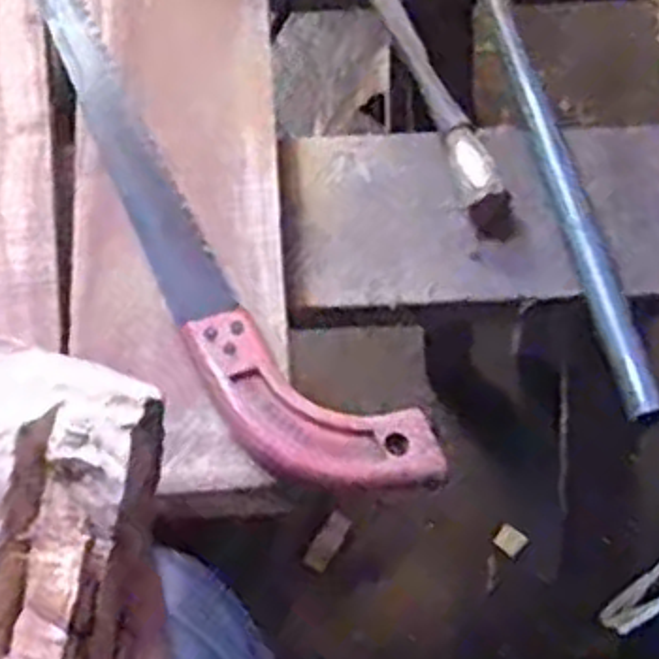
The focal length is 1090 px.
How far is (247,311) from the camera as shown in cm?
60.6

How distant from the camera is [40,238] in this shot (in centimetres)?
63.0

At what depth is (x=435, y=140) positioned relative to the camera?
0.716m

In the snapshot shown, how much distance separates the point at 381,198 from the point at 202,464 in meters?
0.218

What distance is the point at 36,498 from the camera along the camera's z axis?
270mm

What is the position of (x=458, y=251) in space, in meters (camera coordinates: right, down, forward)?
(0.077, -0.048, 0.673)

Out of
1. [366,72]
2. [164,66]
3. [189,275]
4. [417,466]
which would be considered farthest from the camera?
[366,72]

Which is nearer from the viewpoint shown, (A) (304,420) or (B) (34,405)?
(B) (34,405)

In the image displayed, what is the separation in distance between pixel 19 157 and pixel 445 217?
0.265 meters

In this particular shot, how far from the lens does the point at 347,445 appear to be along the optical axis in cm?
56.2

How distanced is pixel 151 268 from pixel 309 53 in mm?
862

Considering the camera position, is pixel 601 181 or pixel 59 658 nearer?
pixel 59 658

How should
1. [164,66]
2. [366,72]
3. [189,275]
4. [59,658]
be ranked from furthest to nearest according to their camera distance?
[366,72] → [164,66] → [189,275] → [59,658]

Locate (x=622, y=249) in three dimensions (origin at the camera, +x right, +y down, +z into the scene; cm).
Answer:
(18.0, -5.0, 69.8)

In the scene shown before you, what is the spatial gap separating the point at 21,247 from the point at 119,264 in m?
0.060

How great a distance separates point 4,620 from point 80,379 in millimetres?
64

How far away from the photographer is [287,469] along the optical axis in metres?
0.564

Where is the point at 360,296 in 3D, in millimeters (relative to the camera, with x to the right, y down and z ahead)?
(18, -20, 660)

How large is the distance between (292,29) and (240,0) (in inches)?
28.97

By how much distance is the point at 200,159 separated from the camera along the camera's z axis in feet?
2.176

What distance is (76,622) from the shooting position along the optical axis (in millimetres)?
258

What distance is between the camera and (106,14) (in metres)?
0.720
